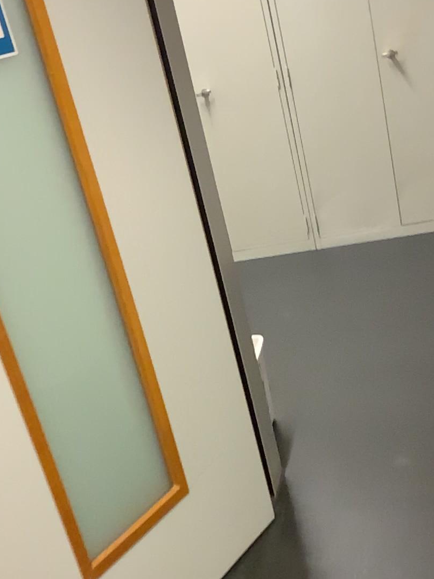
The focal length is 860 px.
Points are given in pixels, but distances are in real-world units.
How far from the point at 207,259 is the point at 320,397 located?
3.59 ft

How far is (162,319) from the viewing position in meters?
2.07

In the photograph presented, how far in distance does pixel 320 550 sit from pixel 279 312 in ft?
6.23

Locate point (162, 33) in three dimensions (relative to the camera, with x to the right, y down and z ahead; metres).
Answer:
(-0.13, -0.62, 2.16)

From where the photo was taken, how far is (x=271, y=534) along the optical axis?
2.38m

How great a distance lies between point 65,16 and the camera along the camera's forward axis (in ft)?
5.99

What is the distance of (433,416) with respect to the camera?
9.15 ft

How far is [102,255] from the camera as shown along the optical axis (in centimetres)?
193

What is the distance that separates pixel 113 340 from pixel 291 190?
9.85 feet

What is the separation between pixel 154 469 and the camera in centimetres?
208

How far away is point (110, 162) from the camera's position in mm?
1930

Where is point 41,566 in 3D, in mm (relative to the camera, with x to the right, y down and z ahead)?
(-363, 571, 1760)

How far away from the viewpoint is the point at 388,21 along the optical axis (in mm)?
4390

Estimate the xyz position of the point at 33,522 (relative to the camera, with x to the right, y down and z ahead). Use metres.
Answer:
(-0.37, 0.47, 1.75)

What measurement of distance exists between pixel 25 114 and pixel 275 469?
141 centimetres

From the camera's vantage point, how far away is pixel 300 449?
111 inches
